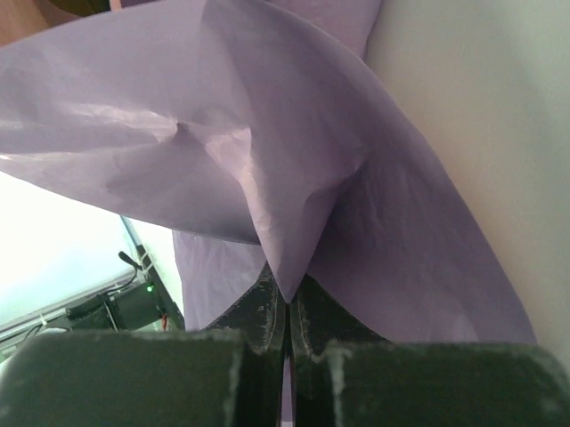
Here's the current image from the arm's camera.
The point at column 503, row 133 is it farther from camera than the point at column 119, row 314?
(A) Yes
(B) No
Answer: (B) No
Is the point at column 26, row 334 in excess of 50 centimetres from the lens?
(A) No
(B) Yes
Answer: (B) Yes
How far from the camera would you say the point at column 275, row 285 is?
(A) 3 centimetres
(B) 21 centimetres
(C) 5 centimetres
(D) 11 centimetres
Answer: (D) 11 centimetres
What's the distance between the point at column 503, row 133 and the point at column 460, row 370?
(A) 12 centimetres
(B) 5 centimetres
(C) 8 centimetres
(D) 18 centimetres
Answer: (B) 5 centimetres
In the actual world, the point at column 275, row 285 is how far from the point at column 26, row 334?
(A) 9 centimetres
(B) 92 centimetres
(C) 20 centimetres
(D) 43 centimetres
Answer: (B) 92 centimetres
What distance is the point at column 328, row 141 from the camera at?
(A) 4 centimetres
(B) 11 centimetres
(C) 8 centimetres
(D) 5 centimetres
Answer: (B) 11 centimetres
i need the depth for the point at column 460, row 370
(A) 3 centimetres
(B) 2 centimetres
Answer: (A) 3 centimetres
